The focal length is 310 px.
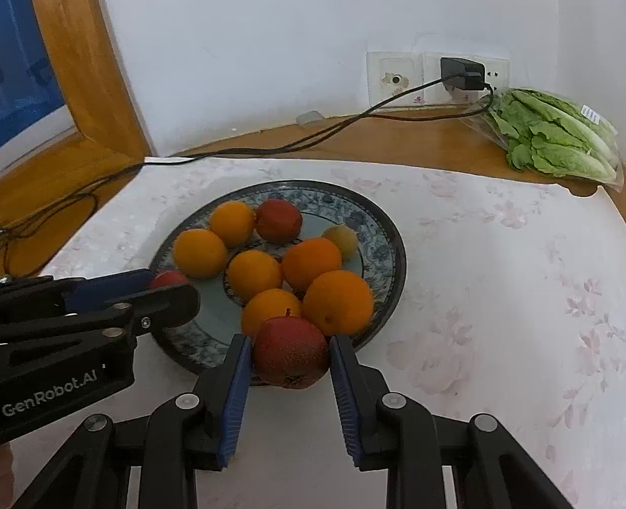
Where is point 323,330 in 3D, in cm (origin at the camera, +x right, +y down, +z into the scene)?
(0.5, 3.6, 14.8)

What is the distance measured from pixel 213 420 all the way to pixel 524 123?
1.353 ft

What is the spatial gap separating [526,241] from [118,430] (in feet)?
0.886

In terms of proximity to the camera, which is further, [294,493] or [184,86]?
[184,86]

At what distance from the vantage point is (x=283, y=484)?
0.116m

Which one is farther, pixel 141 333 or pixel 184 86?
pixel 184 86

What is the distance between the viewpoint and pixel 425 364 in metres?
0.154

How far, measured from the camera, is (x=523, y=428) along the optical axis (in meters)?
0.115

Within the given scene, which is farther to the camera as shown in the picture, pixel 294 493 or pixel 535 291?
pixel 535 291

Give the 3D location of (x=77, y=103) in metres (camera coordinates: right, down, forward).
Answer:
(-0.319, -0.213, 0.299)

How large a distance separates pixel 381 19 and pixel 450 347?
414 mm

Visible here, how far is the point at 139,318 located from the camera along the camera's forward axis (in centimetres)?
11.3

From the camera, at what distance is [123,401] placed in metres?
0.148

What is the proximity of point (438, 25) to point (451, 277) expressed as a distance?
39.4 cm

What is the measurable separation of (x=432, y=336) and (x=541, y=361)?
0.238 ft

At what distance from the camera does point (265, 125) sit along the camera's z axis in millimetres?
416

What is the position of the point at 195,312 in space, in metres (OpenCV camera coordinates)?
(-0.059, 0.029, 0.148)

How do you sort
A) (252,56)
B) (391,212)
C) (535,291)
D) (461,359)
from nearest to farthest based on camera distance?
1. (461,359)
2. (535,291)
3. (391,212)
4. (252,56)

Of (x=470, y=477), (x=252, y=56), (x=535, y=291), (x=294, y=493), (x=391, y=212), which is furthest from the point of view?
(x=252, y=56)

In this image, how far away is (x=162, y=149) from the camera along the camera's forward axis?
40.2 cm

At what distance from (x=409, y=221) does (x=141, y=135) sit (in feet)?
1.224

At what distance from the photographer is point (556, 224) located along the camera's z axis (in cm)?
21.3

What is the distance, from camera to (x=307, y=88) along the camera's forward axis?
391 mm
